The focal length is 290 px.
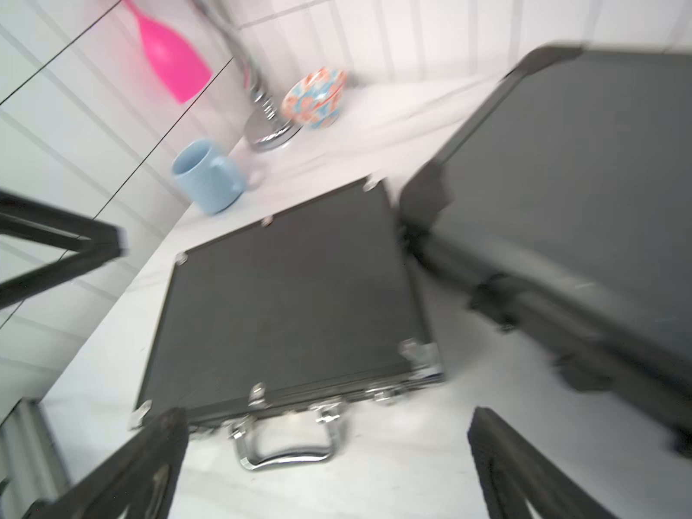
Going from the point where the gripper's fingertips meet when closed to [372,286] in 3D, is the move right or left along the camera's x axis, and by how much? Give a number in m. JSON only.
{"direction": "right", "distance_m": 0.026}

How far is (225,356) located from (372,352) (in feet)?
0.50

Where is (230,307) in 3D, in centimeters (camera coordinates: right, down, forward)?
(-12.7, 4.9, 31.1)

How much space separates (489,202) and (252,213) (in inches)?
15.50

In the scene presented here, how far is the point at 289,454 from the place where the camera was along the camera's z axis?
262 millimetres

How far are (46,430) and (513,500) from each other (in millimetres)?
612

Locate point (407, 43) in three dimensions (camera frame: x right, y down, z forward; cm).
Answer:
(9.9, -33.1, 48.5)

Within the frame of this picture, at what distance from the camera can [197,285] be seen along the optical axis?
35.0 cm

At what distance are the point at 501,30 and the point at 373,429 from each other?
0.50 m

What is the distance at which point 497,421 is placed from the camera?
89mm

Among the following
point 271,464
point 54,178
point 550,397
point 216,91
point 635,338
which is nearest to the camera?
point 635,338

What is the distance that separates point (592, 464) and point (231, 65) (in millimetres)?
798

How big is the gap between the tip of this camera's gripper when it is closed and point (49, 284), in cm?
14.7

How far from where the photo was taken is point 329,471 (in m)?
0.25

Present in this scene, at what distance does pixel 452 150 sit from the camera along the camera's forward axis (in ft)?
0.87

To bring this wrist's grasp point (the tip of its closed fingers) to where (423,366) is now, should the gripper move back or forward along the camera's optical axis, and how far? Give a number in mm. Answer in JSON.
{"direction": "forward", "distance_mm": 107}

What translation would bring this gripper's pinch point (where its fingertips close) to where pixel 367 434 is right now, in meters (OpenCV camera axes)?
(0.023, 0.092, 0.162)

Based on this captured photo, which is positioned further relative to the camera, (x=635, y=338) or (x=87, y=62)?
(x=87, y=62)

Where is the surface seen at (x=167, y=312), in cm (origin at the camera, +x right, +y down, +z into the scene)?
(-22.0, 6.0, 34.7)

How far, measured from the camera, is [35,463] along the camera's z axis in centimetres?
37.1

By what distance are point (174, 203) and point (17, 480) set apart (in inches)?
18.19

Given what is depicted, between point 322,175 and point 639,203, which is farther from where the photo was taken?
point 322,175

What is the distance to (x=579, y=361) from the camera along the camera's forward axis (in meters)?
0.19

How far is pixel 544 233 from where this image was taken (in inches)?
7.46

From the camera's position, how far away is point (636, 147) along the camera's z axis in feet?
0.66

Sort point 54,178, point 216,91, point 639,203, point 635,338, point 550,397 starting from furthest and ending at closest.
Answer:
point 216,91
point 54,178
point 550,397
point 639,203
point 635,338
